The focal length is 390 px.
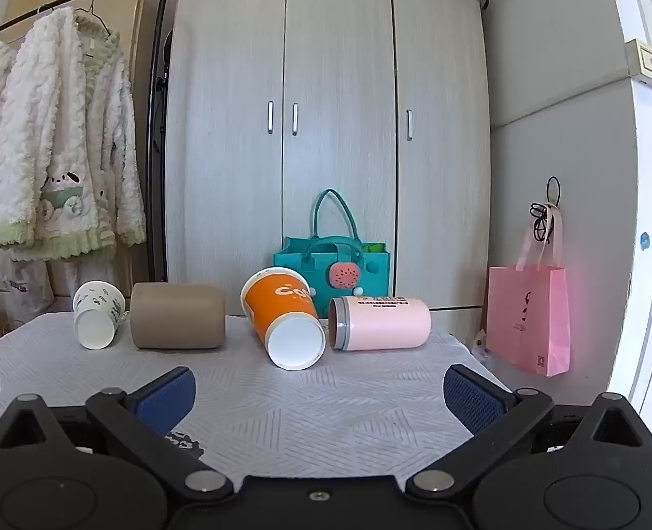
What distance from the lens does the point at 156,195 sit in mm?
1174

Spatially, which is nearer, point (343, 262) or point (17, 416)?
point (17, 416)

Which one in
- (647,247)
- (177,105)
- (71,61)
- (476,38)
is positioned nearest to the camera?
(647,247)

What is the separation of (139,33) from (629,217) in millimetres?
1510

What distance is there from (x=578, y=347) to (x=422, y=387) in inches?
26.48

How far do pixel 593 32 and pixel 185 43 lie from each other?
3.662 ft

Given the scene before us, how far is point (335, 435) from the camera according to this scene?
0.26m

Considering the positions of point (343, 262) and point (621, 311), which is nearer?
point (621, 311)

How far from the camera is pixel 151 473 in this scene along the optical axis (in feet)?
0.18

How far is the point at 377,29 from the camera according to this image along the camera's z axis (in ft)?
3.49

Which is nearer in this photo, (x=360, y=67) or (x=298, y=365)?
(x=298, y=365)

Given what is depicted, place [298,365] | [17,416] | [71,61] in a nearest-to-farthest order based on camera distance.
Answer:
[17,416] < [298,365] < [71,61]

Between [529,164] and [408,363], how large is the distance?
0.91 m

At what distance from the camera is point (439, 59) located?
111.2cm

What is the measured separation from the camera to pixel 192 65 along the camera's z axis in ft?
3.27

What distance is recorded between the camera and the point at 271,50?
102.8 cm

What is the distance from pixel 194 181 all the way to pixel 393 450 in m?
0.99

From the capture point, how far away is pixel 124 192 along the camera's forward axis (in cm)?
96.6

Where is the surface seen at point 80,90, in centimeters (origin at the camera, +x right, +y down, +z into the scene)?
(-57.3, -42.0, 70.8)

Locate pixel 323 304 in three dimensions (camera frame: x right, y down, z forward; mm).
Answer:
(-6, 100, 973)

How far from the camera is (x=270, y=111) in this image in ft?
3.48

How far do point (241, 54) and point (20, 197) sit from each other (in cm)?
74.5

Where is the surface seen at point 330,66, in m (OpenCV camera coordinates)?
(0.017, -0.605, 1.065)
